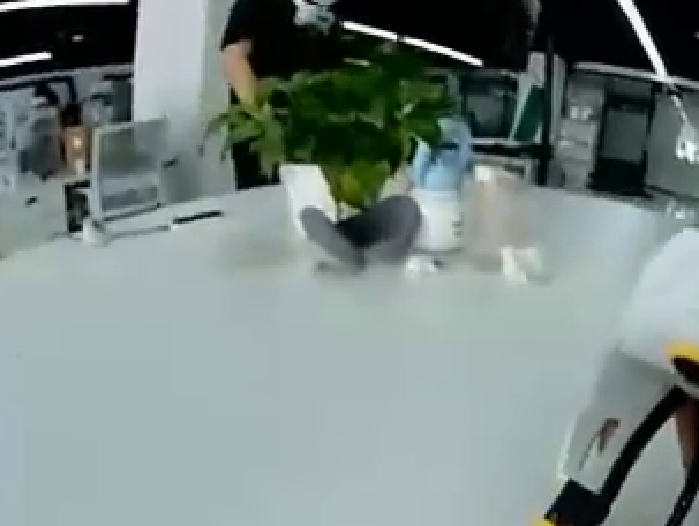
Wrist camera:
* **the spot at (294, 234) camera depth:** 0.88 m
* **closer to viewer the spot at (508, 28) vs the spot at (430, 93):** the spot at (430, 93)
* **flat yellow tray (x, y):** not found
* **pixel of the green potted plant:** (344, 134)
